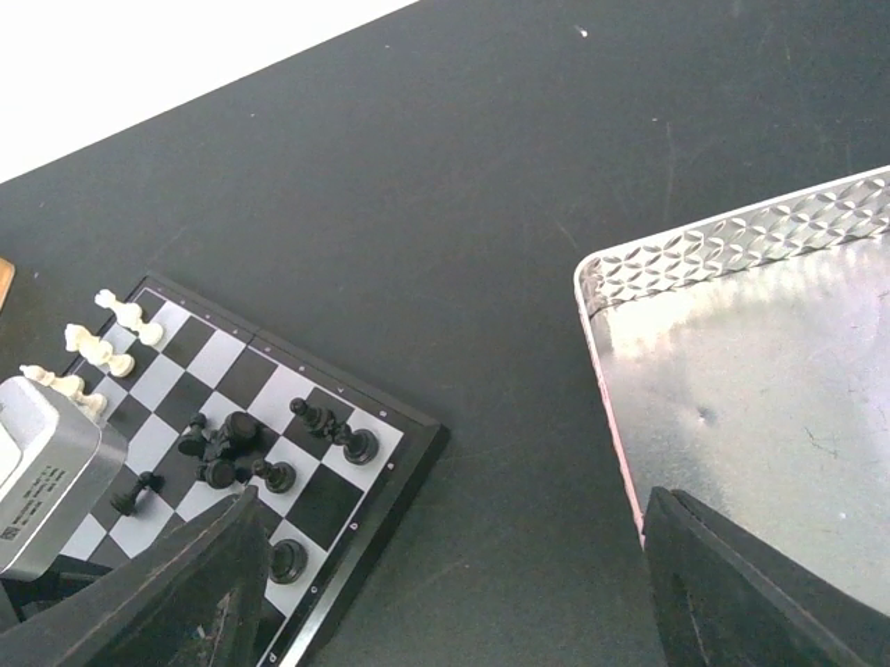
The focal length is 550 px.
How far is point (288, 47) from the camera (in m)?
0.57
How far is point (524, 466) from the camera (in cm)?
25.1
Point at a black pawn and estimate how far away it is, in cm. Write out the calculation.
Pixel: (288, 555)
Opposite edges: (287, 583), (291, 539)
Span in pixels = sqrt((291 - 287)^2 + (583 - 539)^2) = 44 px
Physical span ≈ 1.9 cm
Distance = focal length * physical span / span in pixels = 550 * 1.9 / 44 = 23.8 cm
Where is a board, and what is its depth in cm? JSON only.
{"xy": [214, 367], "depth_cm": 33.1}
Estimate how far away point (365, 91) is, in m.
0.45
